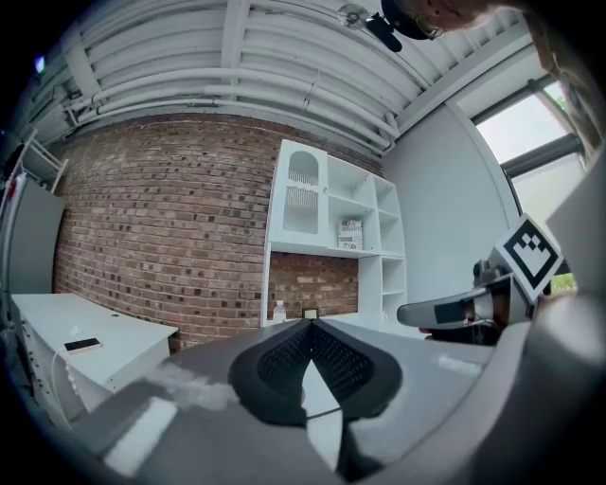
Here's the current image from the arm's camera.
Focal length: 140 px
[INFO] point (x=358, y=264) depth from viewpoint: 106.3 centimeters
[INFO] camera range to point (x=317, y=168): 79.9 centimeters
[INFO] point (x=270, y=224) / point (x=352, y=125) distance: 133.1 centimeters
[INFO] d(point (x=326, y=199), point (x=317, y=168)): 21.8 centimeters
[INFO] point (x=264, y=156) distance from point (x=400, y=206): 140.4 centimeters
[INFO] depth excess of point (x=264, y=156) over point (x=270, y=224): 40.1 centimeters
